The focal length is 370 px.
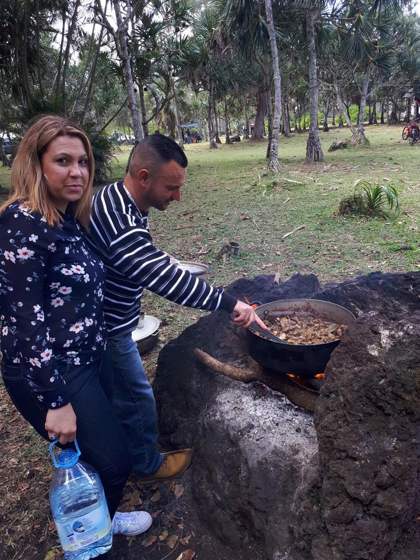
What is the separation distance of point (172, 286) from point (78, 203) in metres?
0.59

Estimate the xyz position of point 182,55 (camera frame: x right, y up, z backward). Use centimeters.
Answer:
(-134, 1078, -1797)

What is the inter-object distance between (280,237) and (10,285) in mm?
5747

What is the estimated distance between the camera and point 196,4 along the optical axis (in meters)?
28.2

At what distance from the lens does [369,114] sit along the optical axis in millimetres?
42719

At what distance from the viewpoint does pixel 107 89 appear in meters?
19.0

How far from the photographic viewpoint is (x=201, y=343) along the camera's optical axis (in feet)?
10.1

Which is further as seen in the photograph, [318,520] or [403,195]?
[403,195]

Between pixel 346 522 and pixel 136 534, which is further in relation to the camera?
pixel 136 534

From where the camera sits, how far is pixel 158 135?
6.63 feet

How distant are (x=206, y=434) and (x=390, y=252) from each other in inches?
172

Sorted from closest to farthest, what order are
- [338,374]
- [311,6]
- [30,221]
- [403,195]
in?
[30,221] < [338,374] < [403,195] < [311,6]

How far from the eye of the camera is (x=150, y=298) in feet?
17.1

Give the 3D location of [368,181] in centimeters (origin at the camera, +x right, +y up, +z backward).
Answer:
(430, 267, -1016)

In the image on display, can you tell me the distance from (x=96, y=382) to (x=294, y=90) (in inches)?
1554

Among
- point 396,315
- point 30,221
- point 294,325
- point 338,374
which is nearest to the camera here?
point 30,221

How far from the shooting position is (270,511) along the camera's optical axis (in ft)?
6.34

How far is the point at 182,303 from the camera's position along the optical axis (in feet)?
6.39

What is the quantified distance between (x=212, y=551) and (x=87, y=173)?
2.11m

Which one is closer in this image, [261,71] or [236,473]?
[236,473]

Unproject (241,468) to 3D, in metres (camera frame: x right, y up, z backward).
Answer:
(0.17, -1.06, -2.10)

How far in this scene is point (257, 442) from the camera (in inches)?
83.4

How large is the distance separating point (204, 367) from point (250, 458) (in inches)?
35.0
